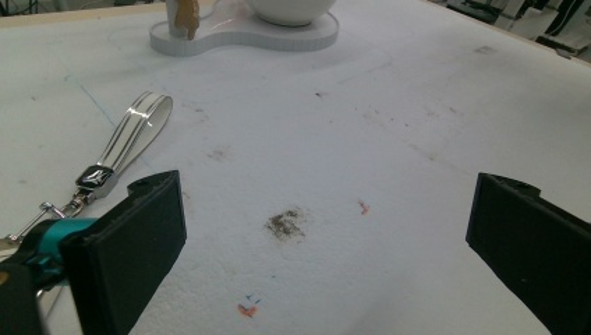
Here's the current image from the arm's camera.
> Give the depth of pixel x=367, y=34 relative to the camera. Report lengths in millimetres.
444 mm from the camera.
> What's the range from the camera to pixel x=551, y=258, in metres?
That's 0.069 m.
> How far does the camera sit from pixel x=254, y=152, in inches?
It's about 8.8 in away.
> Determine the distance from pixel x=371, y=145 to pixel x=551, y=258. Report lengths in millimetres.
I get 187 mm.
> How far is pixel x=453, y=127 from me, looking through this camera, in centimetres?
Its depth is about 29.4 cm.
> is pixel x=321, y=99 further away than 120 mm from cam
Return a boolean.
true
